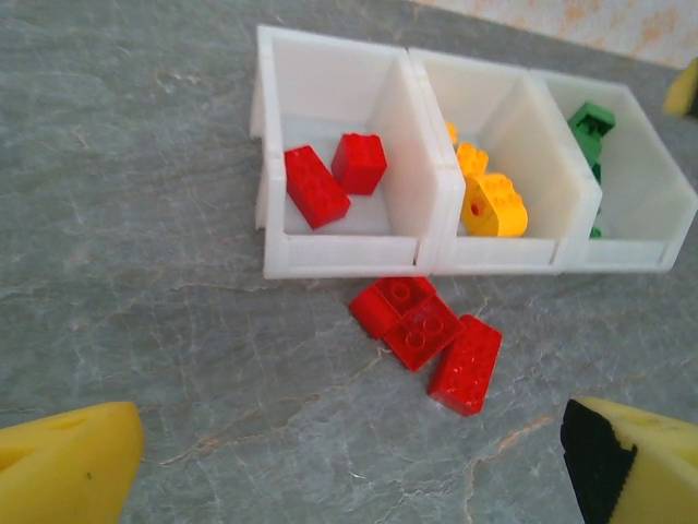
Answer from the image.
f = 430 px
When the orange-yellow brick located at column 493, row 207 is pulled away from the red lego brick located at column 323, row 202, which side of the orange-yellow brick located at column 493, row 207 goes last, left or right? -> Left.
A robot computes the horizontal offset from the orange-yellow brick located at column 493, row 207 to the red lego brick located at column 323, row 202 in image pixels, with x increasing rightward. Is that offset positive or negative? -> Negative.
